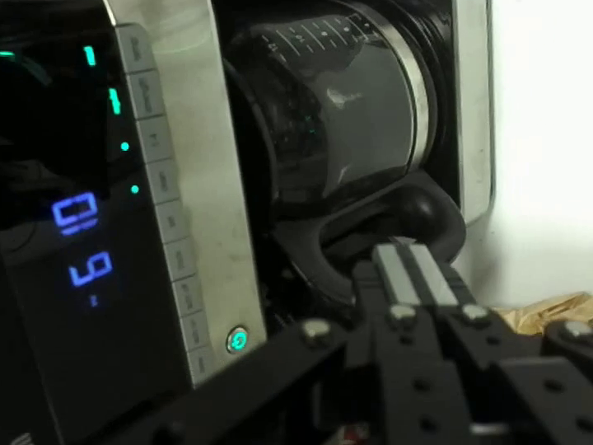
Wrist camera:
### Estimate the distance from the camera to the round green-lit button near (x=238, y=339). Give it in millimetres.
268

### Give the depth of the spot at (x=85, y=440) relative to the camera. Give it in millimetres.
230

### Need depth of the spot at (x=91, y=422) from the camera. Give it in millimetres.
229

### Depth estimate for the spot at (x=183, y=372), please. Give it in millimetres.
250

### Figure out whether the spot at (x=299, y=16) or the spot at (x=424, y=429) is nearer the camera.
spot at (x=424, y=429)

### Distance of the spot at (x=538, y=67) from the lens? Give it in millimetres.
374

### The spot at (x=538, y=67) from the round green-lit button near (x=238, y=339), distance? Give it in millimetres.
252

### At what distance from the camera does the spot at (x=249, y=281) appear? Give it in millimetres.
265

